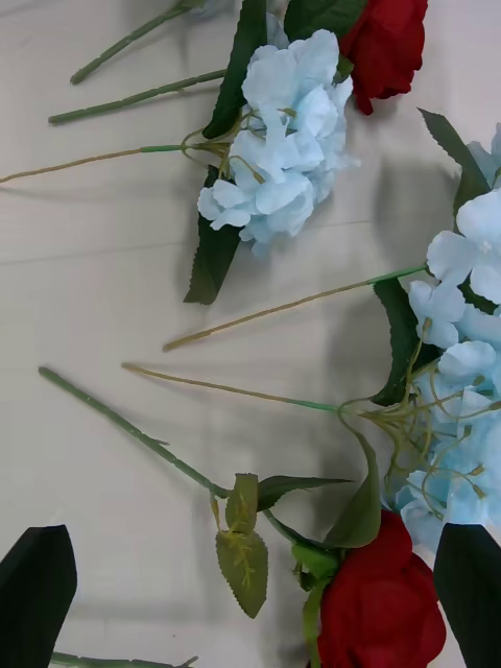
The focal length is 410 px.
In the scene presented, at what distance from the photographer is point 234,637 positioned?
28.2 cm

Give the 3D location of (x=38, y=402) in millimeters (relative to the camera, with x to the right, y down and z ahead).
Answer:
(-157, 51, 310)

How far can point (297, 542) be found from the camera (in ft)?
0.827

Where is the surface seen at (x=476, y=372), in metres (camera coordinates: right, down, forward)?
(0.131, 0.021, 0.232)

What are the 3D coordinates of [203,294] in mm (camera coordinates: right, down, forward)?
(-33, -31, 318)

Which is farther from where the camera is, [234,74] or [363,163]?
[363,163]

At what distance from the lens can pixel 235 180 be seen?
26.5 cm

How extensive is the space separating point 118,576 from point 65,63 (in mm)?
422

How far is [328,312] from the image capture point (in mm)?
316

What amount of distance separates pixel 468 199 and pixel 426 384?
4.90 inches

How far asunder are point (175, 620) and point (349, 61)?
16.70 inches

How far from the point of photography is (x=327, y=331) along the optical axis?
31.4cm

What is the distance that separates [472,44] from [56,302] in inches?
16.24

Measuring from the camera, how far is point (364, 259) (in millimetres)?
322

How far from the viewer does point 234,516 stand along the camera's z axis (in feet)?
0.791

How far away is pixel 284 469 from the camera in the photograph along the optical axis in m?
0.299

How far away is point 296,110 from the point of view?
0.871 feet

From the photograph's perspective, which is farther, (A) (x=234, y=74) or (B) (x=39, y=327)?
(B) (x=39, y=327)

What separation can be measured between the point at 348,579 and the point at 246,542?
0.201 feet

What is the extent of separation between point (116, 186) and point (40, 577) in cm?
31.2

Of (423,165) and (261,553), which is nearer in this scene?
(261,553)
